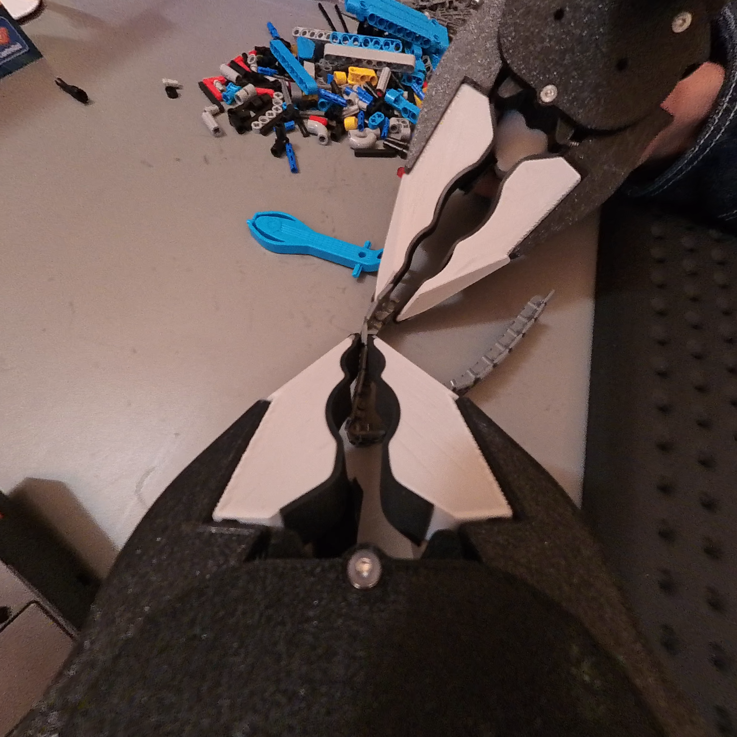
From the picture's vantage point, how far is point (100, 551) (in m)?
0.13

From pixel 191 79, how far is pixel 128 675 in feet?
1.13

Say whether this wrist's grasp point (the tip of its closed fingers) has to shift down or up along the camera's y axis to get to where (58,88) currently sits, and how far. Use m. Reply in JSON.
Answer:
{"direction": "up", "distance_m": 0.181}

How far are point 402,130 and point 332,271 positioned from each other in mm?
138

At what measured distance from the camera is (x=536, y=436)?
0.18 m

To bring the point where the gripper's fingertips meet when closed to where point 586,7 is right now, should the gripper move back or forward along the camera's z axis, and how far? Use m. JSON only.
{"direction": "back", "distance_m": 0.038}

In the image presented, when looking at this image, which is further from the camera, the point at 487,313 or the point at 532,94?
the point at 487,313

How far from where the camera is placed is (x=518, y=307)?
206 mm

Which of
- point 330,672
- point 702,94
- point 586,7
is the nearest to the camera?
point 330,672

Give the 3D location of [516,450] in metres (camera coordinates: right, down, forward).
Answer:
(0.037, 0.021, 0.078)

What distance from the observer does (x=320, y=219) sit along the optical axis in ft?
0.69

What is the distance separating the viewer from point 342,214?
213mm

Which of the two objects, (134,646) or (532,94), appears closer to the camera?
(134,646)

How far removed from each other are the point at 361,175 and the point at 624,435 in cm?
23.6

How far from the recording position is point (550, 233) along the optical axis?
13.9 cm

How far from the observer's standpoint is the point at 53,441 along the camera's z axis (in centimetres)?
14.5

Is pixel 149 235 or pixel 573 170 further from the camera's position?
pixel 149 235

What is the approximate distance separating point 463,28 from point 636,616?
25.9cm

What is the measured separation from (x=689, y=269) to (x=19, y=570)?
378mm

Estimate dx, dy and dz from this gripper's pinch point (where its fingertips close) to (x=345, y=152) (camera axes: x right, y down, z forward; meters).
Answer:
(-0.017, -0.148, 0.080)

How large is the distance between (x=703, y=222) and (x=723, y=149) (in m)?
0.06

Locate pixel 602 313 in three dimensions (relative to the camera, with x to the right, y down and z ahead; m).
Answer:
(0.155, -0.037, 0.205)

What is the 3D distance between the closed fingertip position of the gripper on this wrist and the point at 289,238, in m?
0.09

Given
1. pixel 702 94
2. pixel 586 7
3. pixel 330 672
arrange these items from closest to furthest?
pixel 330 672
pixel 586 7
pixel 702 94

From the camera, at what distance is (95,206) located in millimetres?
190

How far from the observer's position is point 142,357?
0.535 feet

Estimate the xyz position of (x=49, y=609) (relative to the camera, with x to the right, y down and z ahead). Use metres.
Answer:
(-0.107, 0.081, 0.104)
